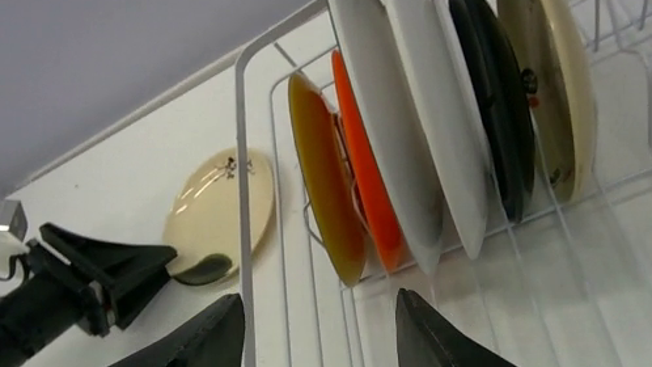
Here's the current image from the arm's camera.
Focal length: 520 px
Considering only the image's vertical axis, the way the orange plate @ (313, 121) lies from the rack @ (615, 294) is up.
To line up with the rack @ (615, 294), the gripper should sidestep right.
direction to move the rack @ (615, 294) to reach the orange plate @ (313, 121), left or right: left
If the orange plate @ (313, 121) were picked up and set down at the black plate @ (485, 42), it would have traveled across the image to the right.
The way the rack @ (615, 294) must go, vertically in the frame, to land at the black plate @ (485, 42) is up.
